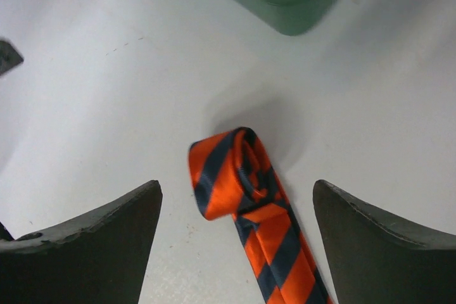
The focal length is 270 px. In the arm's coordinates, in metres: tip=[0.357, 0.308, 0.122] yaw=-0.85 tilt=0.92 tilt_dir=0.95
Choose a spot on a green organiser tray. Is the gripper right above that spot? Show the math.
Green organiser tray: pixel (291, 16)
Spot straight below the gripper: (269, 171)
Error right in the image ≈ 0.025 m
Error up in the image ≈ 0.118 m
Image right, in the arm's axes = (cos(yaw), sin(yaw)) = (cos(-0.85), sin(-0.85)) = (0.660, -0.751)
Image up, in the arm's axes = (-sin(yaw), cos(yaw)) = (0.751, 0.660)
Move = error right × image right + error up × image up = 0.025 × (0.660, -0.751) + 0.118 × (0.751, 0.660) = (0.105, 0.059) m
Goal = tip + move = (0.357, 0.308) + (0.105, 0.059) = (0.462, 0.367) m
Length of the move = √(0.105² + 0.059²) = 0.120 m
Lined up (within 0.02 m)? 0.120 ≥ 0.02, so no
